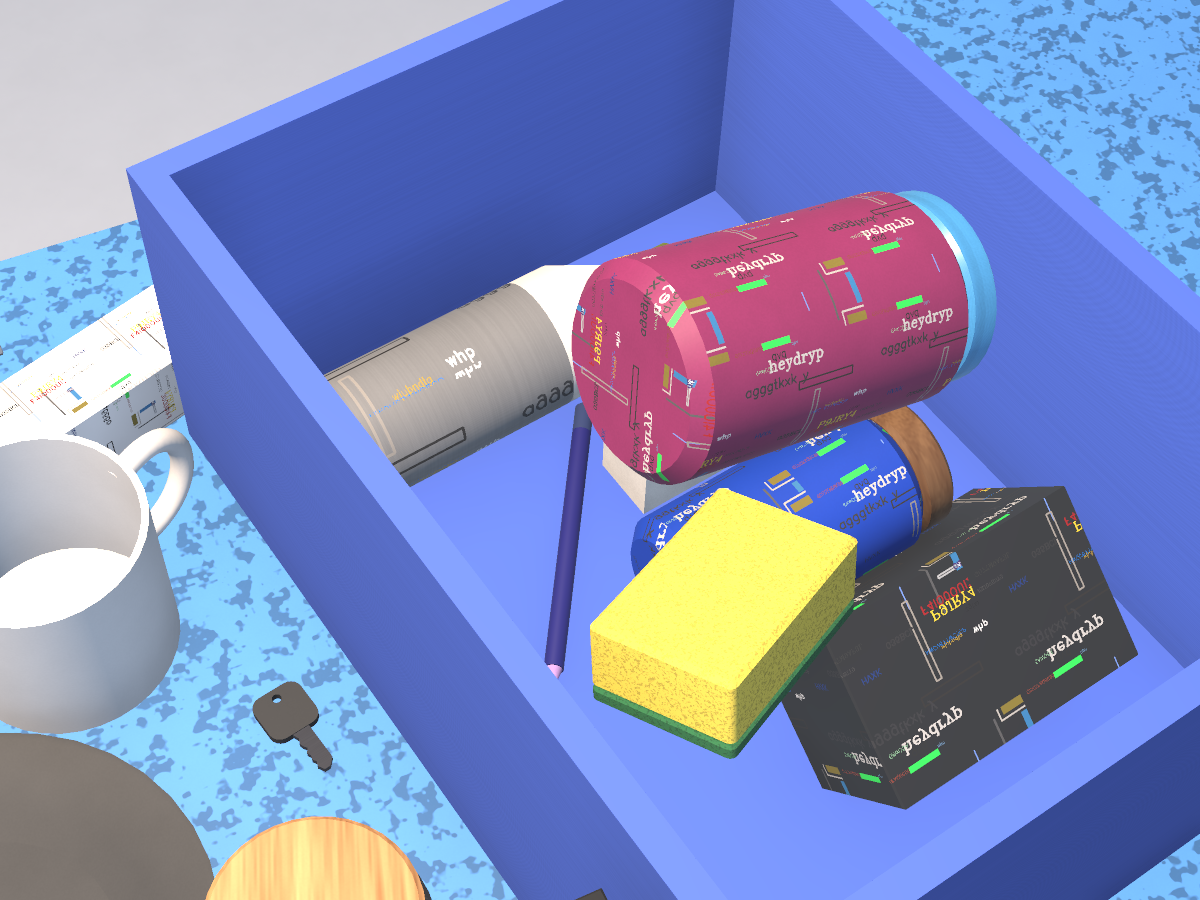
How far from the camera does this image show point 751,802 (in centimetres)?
79.1

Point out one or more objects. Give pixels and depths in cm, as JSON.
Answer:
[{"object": "sponge", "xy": [723, 621], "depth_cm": 64.9}, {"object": "box", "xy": [959, 647], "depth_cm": 74.8}]

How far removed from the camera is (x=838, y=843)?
2.563 feet

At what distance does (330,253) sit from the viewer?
847 millimetres

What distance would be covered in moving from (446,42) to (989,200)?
0.229m

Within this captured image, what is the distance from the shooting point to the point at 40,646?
751 mm

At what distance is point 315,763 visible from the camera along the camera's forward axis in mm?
799

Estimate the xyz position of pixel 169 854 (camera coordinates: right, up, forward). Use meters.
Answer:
(-0.165, -0.155, 0.758)

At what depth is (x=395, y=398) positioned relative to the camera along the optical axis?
32.82 inches

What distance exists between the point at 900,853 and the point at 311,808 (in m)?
0.234

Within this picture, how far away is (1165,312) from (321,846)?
362 mm

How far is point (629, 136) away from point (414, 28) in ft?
3.845

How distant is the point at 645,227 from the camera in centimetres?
97.3

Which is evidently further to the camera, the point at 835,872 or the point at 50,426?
the point at 50,426

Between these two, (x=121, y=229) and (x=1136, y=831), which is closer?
(x=1136, y=831)

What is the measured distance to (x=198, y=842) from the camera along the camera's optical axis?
2.481 ft

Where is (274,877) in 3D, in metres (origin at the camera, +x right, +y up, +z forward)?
(-0.109, -0.143, 0.663)
